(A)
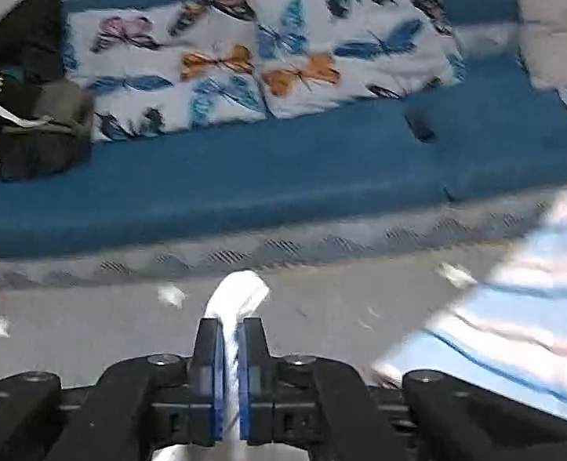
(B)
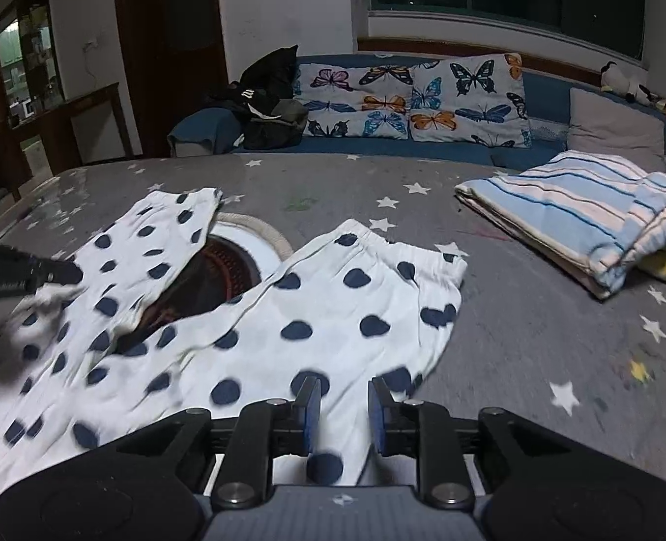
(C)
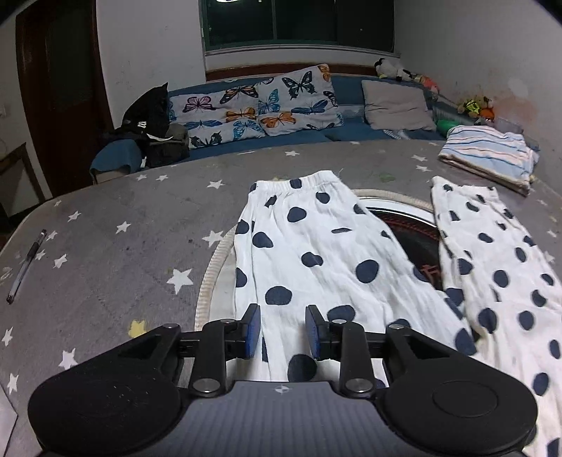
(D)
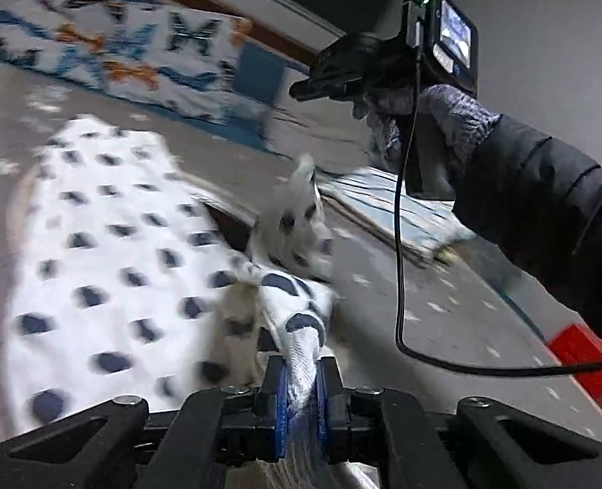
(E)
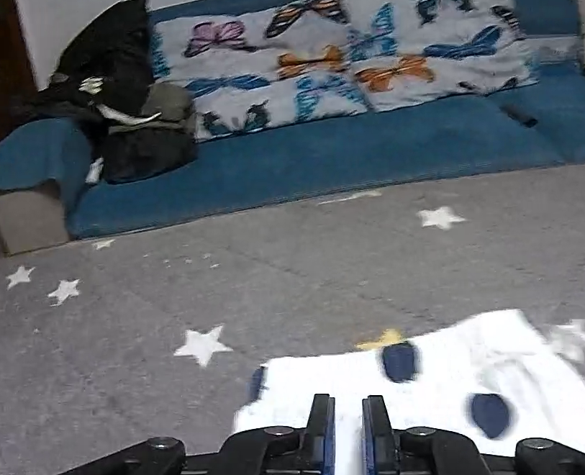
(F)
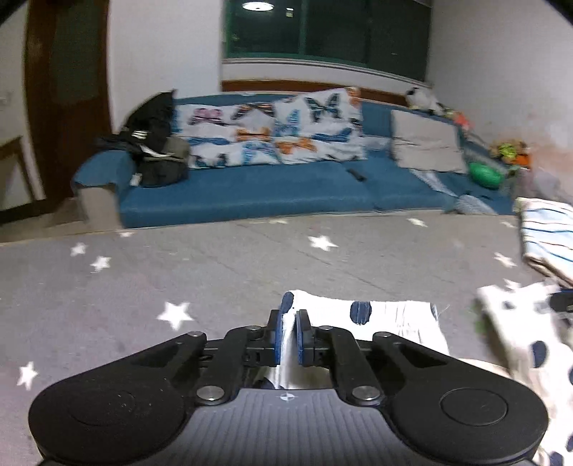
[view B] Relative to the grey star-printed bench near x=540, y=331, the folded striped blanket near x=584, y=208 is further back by 0.05 meters.
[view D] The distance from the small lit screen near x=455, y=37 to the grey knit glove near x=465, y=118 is 0.08 meters.
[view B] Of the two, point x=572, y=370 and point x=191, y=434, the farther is point x=572, y=370.
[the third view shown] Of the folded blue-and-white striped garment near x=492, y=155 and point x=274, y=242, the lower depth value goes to point x=274, y=242.
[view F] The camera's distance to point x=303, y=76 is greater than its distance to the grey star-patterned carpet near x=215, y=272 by 1.64 meters.
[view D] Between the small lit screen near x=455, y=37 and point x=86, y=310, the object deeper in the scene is the small lit screen near x=455, y=37.
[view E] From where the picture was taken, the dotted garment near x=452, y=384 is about 0.18 meters away.
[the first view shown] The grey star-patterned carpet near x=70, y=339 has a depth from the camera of 0.38 meters.
